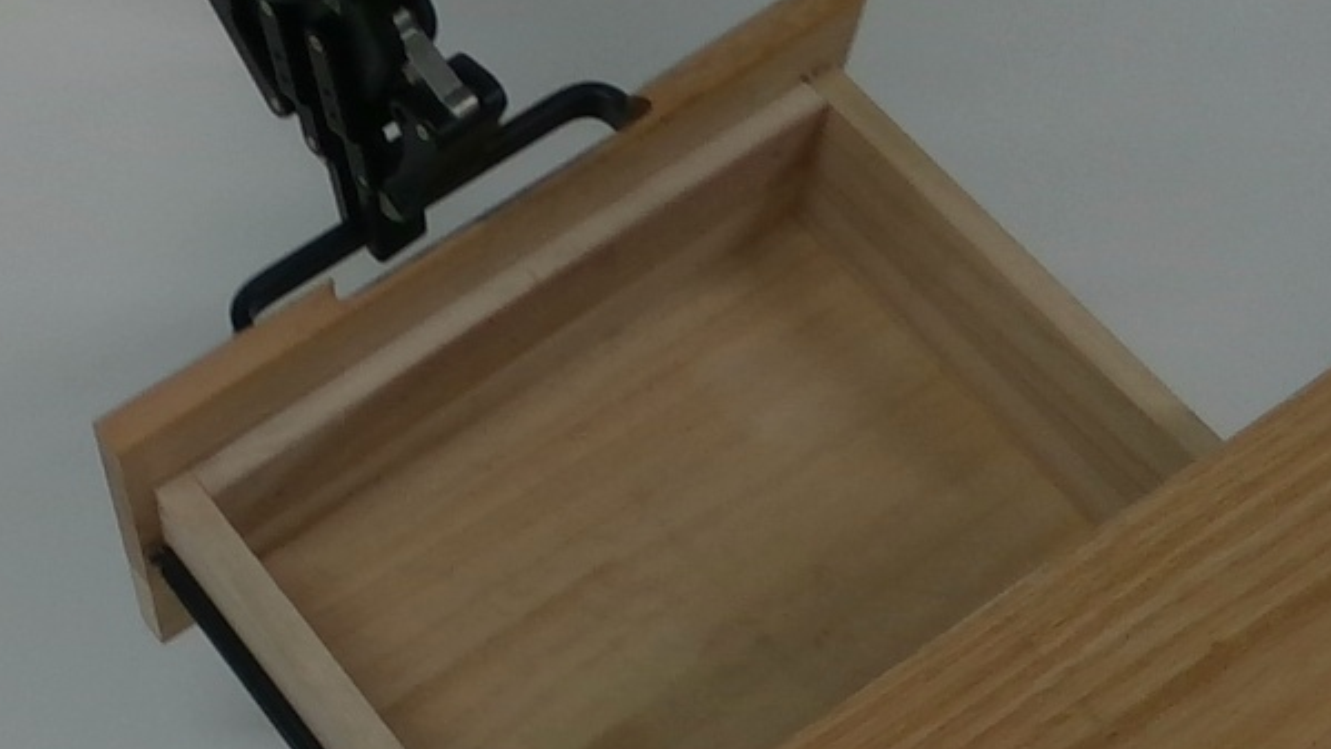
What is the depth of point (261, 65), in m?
0.655
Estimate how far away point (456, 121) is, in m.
0.582
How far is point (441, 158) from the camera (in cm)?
59.6
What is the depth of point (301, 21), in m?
0.609
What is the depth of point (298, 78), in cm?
62.9
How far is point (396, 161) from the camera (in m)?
0.616
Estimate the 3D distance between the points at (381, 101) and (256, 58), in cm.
6.4
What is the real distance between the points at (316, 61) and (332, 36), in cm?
0.9
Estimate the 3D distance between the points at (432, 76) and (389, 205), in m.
0.078
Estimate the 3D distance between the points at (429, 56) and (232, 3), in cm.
9.3
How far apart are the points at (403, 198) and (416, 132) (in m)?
0.042
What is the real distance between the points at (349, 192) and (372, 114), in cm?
5.3
